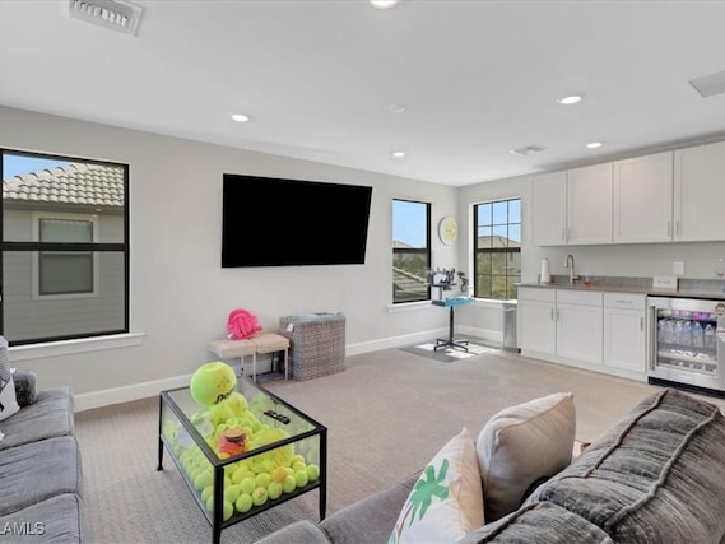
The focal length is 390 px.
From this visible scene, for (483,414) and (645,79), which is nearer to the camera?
(645,79)

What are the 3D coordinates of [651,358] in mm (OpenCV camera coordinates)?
(2876, 862, 3882)

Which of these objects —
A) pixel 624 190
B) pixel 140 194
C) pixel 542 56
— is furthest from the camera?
pixel 624 190

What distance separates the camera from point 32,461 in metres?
1.63

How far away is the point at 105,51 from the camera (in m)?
2.21

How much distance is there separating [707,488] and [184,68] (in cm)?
292

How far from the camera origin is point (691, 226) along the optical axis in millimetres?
3779

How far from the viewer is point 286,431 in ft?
6.36

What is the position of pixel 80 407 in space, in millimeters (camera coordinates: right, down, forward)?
(-2353, 1129, 3287)

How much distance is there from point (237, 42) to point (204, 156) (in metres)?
1.96

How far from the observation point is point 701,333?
3.67m

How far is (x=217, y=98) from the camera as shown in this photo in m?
2.86

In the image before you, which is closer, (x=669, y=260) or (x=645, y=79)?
(x=645, y=79)

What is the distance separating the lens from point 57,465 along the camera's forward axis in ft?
5.27

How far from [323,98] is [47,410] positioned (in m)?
2.57

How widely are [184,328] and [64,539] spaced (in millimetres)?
2748

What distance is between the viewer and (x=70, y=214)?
352cm

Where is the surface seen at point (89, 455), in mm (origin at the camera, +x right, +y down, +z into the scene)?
(-1770, 1192, 2554)

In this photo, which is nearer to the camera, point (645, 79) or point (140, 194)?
point (645, 79)

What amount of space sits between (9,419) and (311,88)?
2579 mm

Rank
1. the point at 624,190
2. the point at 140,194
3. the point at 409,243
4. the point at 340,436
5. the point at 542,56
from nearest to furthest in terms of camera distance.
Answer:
the point at 542,56
the point at 340,436
the point at 140,194
the point at 624,190
the point at 409,243

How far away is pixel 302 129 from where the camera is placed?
11.6 feet

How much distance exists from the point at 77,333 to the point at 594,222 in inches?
210
